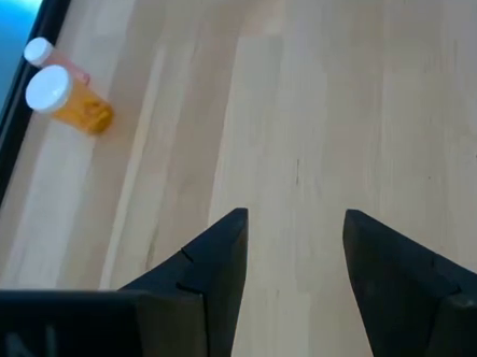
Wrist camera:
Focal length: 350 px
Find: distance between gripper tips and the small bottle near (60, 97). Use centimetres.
28.2 cm
